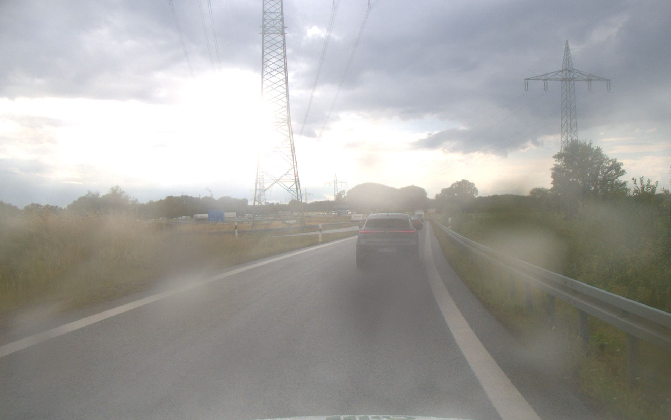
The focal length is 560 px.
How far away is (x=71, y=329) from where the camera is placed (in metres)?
7.16

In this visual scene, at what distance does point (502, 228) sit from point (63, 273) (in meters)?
17.4

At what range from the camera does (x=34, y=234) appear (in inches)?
619

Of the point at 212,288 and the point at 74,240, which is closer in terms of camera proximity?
the point at 212,288

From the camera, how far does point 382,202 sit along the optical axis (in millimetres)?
14873

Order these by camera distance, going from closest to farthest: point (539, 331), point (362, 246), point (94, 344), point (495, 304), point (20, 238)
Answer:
point (94, 344)
point (539, 331)
point (495, 304)
point (362, 246)
point (20, 238)

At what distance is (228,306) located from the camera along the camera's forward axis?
29.9ft

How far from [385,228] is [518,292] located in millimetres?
4450

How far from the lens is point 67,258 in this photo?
15881 millimetres

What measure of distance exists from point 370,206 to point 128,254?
8.71m

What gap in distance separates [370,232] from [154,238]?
10.2 metres

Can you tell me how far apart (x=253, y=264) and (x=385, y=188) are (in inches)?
184

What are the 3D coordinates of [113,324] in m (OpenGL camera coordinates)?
(-3.04, -1.51, -7.53)

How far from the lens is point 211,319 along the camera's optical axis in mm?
8044

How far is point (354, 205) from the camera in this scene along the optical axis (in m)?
14.9

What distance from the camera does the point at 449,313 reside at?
876 cm

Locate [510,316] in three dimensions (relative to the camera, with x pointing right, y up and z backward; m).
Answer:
(2.53, -1.57, -8.43)

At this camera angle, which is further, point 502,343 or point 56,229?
point 56,229

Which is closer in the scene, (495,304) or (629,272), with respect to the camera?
(495,304)

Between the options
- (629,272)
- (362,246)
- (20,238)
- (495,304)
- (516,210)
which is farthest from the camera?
(516,210)

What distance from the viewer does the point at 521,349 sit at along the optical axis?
6.56 meters

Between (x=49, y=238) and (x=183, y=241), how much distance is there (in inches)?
284

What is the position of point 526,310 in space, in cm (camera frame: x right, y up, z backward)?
(285, -152, -868)
